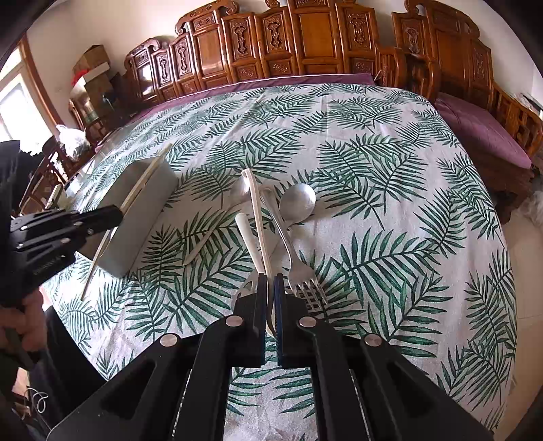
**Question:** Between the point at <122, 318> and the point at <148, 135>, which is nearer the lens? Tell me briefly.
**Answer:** The closer one is the point at <122, 318>.

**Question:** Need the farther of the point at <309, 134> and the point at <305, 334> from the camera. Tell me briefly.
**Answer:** The point at <309, 134> lies farther out.

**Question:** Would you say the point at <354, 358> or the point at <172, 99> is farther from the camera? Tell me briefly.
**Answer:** The point at <172, 99> sits farther back.

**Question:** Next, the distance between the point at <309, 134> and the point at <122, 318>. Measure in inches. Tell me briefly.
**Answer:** Somewhere around 16.2 inches.

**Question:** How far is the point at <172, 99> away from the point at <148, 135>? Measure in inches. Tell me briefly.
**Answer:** Around 43.5 inches, point to point.

